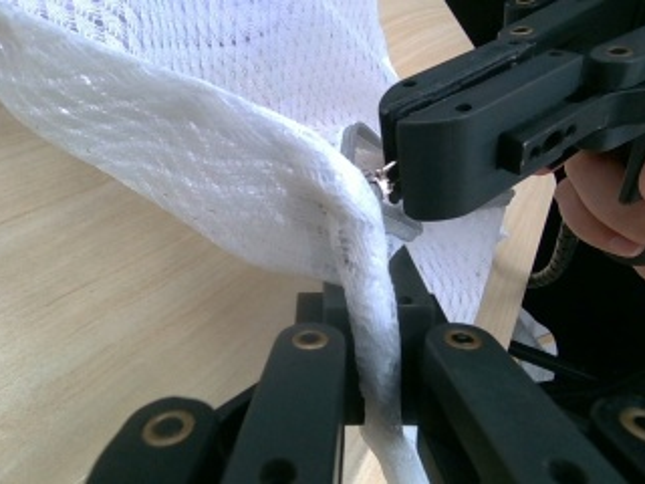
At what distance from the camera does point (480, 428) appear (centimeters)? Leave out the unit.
5.2
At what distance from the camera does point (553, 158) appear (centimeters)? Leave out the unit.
8.8
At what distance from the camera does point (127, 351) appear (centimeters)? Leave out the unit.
12.7
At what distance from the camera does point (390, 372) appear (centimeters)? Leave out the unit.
8.0
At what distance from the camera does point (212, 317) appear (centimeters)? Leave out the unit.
14.9
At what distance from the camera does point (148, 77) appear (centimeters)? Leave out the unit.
9.2
